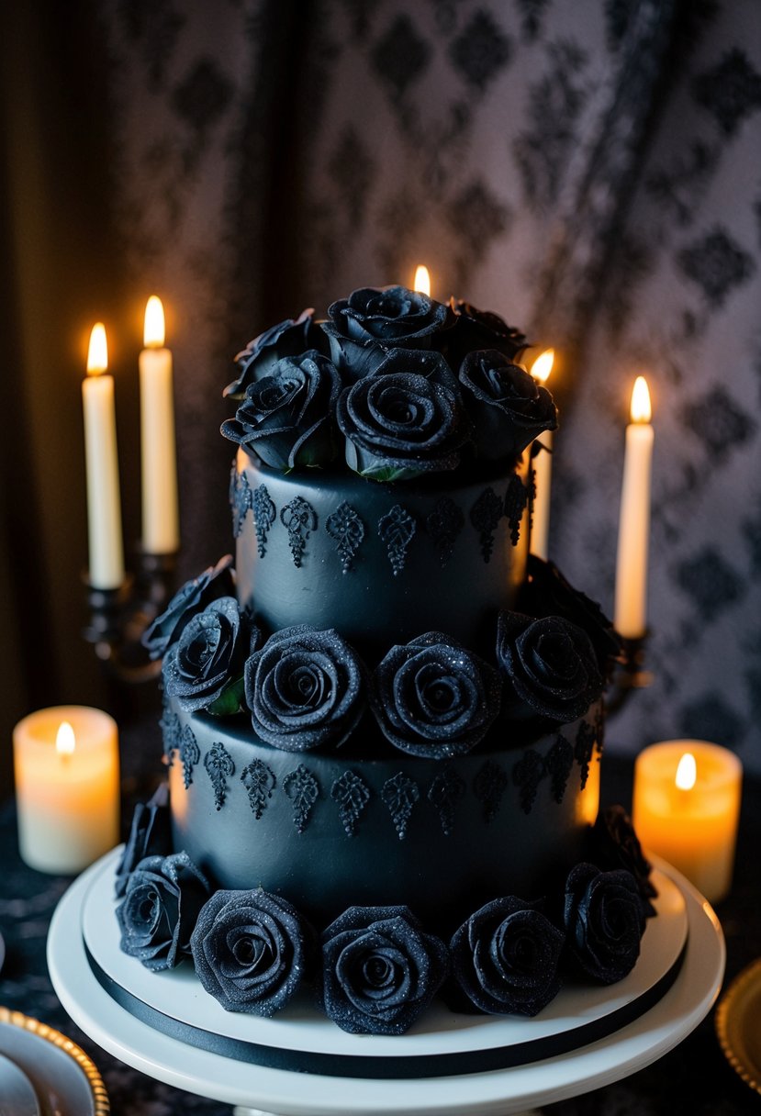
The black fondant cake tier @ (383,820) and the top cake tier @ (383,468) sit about 159mm from each other.
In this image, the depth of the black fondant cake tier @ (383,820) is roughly 886mm.
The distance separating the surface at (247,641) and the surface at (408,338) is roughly 157mm.
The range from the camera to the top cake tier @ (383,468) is 869mm.
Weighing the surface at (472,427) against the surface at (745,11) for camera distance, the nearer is the surface at (472,427).
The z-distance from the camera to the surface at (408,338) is 888mm.
